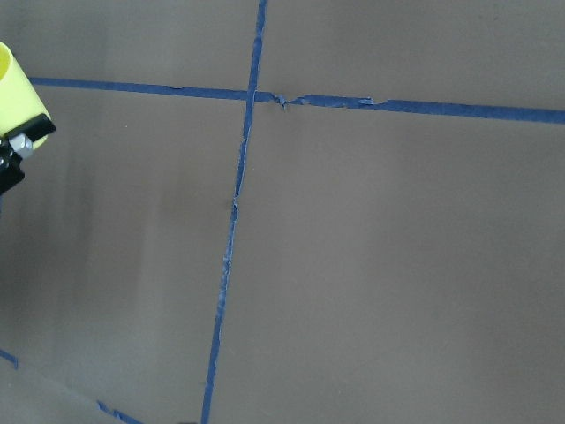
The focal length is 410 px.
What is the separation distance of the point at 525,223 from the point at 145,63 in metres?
0.422

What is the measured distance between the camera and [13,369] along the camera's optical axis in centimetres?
59.0

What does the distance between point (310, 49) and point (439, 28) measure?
11.5cm

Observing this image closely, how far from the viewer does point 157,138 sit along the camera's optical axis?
0.468 metres

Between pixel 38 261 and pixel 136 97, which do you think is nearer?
pixel 136 97

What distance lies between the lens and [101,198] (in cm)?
50.7

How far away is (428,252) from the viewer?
13.66 inches

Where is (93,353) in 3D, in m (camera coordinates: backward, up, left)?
(-0.520, -0.182, 0.243)

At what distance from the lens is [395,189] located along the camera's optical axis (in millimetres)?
357

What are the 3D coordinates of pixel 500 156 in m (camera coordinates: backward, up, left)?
(-0.323, 0.043, -0.171)

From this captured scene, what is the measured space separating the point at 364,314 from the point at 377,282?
0.033 metres

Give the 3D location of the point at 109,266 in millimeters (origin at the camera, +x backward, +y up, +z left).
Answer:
(-505, -69, 216)

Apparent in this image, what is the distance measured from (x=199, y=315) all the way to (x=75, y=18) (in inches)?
15.98

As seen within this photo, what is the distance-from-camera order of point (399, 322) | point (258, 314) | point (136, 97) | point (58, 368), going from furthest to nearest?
point (58, 368)
point (136, 97)
point (258, 314)
point (399, 322)

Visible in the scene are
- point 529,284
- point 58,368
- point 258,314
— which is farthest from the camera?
point 58,368

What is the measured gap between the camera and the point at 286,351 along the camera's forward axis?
0.406 m

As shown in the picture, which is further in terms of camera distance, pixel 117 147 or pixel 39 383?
pixel 39 383

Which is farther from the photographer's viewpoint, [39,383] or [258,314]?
[39,383]

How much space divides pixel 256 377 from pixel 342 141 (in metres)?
0.253

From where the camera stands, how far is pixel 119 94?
49.0cm

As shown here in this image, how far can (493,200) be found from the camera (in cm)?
32.5

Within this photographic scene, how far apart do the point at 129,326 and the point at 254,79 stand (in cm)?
32.5

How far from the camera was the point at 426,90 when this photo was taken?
34.4 centimetres
